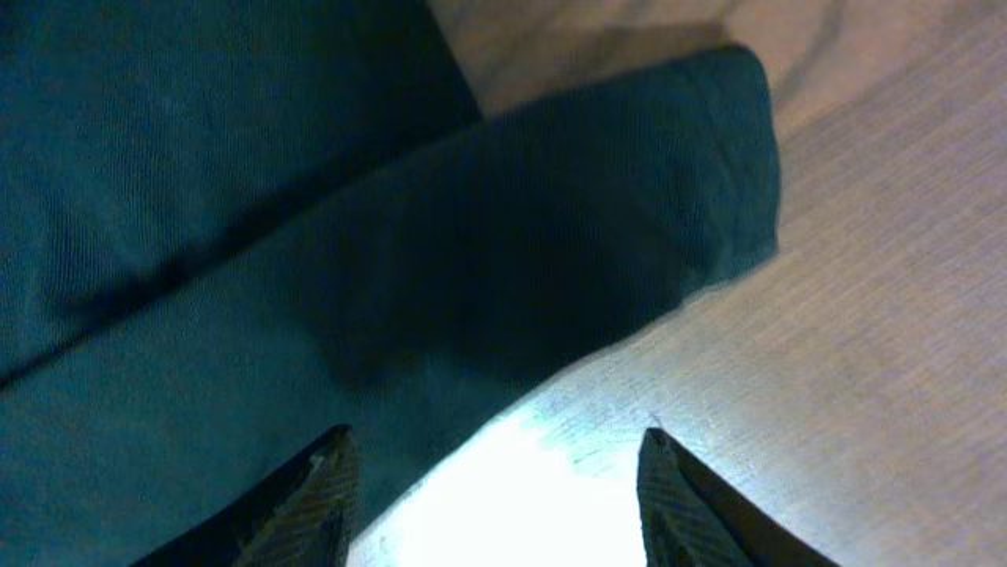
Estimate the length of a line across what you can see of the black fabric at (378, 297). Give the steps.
Actual size: about 12.3 cm
Endpoints: (338, 45), (409, 484)
Size in pixels = sqrt((409 - 338)^2 + (484 - 45)^2) = 445 px
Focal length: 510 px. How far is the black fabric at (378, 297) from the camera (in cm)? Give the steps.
Depth = focal length * actual size / size in pixels = 510 * 12.3 / 445 = 14.1 cm
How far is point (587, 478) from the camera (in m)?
0.15
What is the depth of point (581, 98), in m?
0.13
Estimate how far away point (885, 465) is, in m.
0.15
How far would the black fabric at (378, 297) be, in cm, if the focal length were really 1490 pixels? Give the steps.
Depth = focal length * actual size / size in pixels = 1490 * 12.3 / 445 = 41.2 cm
